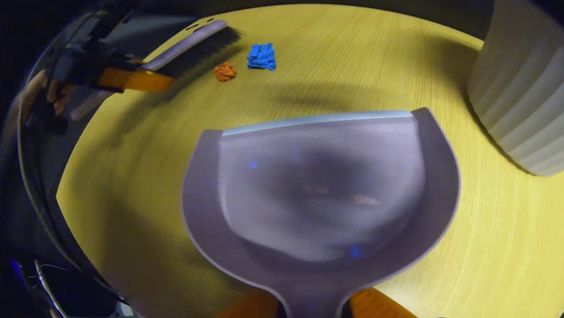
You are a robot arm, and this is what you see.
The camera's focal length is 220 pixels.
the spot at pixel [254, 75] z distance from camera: 26.4 cm
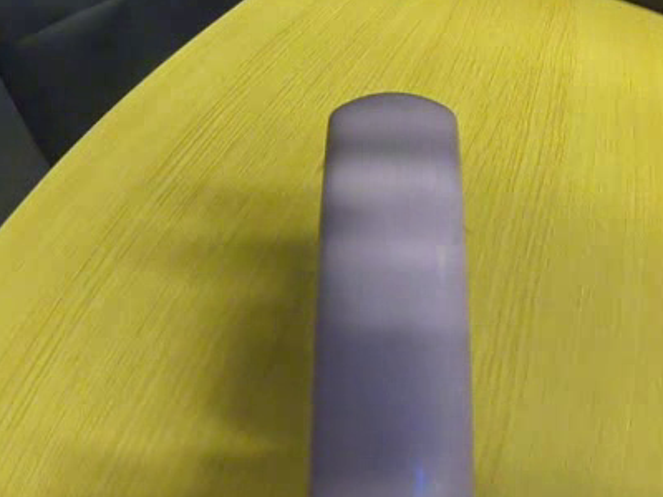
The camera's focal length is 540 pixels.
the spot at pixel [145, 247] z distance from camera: 28.4 cm
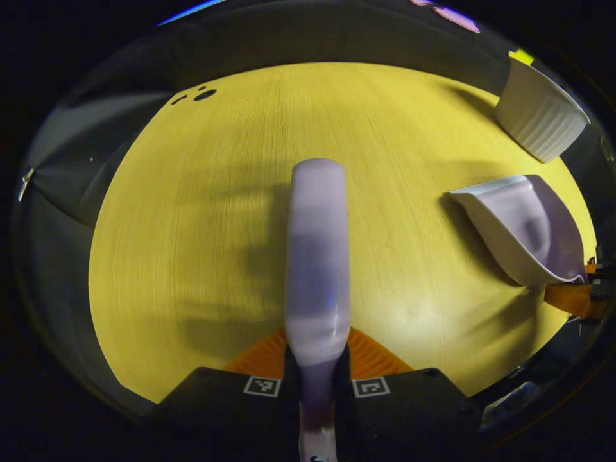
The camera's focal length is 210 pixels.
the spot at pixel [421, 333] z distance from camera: 14.1 cm
